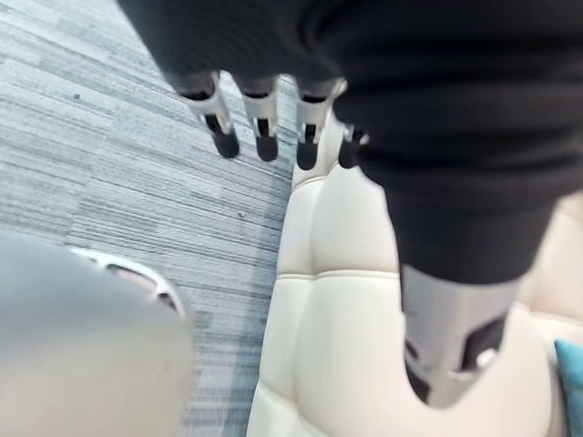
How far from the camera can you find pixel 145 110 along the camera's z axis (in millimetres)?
595

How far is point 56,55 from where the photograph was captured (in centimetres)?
54.1

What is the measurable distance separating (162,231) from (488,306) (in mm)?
590

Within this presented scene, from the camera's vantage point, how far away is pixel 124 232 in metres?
0.520

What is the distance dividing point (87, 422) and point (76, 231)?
0.500m

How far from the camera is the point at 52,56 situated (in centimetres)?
53.5

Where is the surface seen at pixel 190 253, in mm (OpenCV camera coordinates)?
(-225, 55, 575)

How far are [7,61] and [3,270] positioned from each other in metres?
0.679

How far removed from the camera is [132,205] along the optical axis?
538 millimetres

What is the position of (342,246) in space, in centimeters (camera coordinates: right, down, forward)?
(7.9, 3.4, 48.9)

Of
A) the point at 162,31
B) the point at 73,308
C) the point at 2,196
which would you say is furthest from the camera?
the point at 2,196

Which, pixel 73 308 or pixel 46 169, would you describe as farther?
pixel 46 169

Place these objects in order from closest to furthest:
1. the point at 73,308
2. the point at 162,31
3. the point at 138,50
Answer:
the point at 162,31, the point at 73,308, the point at 138,50

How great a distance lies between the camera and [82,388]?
99 millimetres

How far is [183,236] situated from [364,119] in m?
0.579

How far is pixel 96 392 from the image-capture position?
0.335ft

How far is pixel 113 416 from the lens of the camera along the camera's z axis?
0.352 ft

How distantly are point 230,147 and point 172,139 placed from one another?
52.2 cm

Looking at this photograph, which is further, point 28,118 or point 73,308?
point 28,118

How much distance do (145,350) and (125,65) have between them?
701mm

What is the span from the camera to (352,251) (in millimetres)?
470

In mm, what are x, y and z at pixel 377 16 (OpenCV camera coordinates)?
(13, -34, 45)

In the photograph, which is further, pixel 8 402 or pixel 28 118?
pixel 28 118
